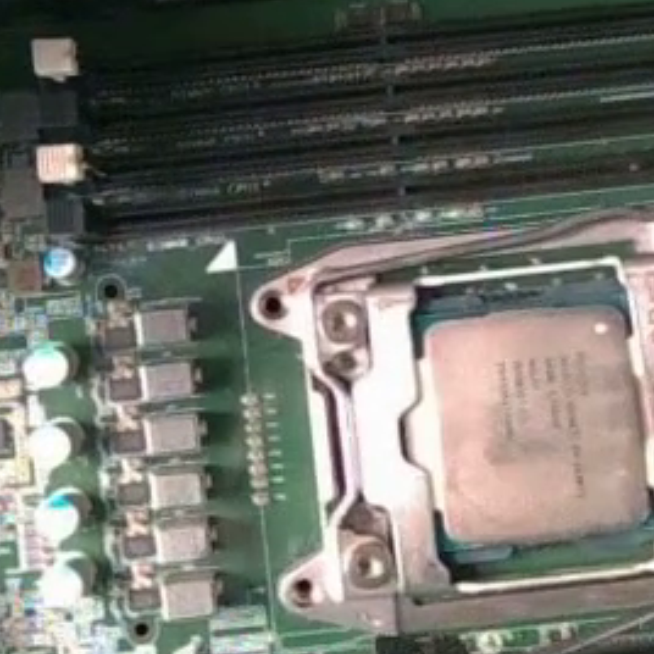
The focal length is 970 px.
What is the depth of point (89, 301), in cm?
19.4
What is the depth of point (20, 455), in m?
0.191
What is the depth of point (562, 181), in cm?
19.4
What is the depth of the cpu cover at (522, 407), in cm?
18.8
